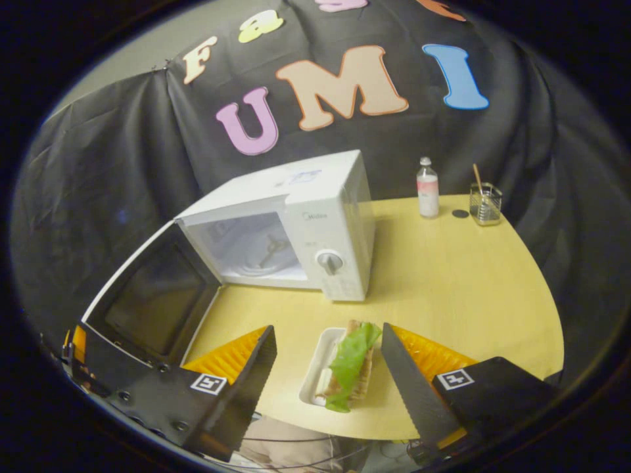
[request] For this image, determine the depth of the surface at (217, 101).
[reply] About 24.8 inches
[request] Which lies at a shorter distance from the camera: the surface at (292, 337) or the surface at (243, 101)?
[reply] The surface at (292, 337)
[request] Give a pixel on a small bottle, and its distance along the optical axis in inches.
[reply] (428, 187), 19.8 inches
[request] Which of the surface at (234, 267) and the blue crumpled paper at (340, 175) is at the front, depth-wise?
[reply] No blue crumpled paper in this image
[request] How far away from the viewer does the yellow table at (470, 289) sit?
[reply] About 12.1 inches
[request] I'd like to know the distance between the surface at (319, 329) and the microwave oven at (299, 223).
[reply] About 8.7 inches
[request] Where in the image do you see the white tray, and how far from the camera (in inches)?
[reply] (314, 371), 9.7 inches
